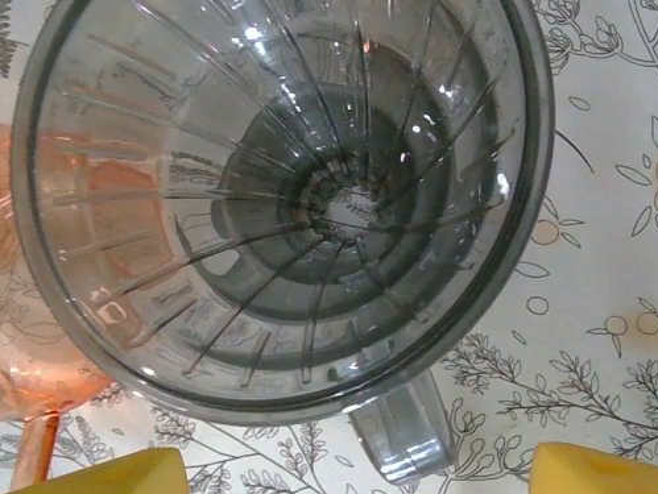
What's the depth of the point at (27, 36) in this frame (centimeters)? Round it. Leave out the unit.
22

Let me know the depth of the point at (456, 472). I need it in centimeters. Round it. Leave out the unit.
16

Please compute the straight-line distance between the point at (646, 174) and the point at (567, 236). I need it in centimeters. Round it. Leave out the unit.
3

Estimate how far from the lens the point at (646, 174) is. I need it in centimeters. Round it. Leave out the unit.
15

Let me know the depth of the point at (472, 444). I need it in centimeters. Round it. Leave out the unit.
16

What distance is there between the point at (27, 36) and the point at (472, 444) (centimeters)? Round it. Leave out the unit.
23

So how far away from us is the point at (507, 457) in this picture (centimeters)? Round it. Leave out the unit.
15

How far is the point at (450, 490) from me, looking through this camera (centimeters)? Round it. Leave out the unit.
16

